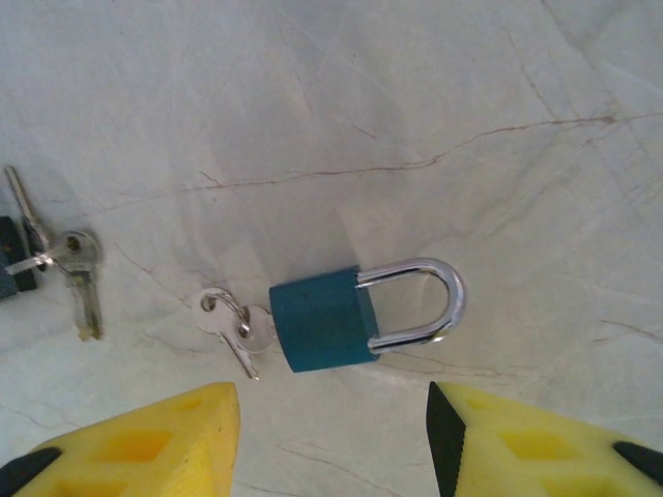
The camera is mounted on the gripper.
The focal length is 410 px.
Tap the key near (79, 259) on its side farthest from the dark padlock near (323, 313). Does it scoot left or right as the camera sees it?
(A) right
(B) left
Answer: A
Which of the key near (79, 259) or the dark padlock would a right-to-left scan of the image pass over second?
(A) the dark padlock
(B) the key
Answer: B
